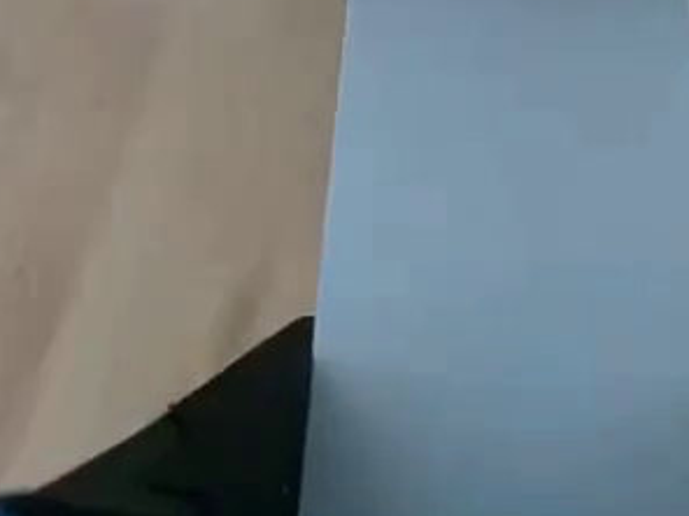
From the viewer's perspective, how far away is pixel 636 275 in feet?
0.26

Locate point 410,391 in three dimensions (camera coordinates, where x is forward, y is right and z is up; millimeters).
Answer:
(81, 7, -14)

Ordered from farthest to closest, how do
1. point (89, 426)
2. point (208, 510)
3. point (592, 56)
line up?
1. point (89, 426)
2. point (592, 56)
3. point (208, 510)

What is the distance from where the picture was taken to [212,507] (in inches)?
2.75

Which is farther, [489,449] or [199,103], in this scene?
[199,103]

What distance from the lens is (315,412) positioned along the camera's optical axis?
84 mm

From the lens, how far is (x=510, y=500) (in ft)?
0.25

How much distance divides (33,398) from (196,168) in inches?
2.32

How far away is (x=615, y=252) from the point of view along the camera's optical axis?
0.268ft

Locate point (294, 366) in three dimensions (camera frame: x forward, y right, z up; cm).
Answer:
(9.1, -0.6, -1.3)

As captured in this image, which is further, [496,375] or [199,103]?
[199,103]

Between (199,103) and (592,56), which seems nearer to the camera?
(592,56)

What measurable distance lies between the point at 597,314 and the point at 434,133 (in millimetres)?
30

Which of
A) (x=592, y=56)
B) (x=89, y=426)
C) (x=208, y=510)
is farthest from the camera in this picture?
(x=89, y=426)

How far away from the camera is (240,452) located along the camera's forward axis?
76 mm

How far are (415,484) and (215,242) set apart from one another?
0.327ft

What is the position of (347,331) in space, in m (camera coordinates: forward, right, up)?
(0.086, 0.001, -0.008)

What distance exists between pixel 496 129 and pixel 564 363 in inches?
1.17

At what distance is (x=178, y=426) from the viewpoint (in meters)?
0.07

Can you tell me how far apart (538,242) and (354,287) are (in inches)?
0.85

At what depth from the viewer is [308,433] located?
83 millimetres

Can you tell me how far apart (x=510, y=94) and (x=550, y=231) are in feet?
0.06

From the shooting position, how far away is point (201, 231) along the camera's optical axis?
0.17 m
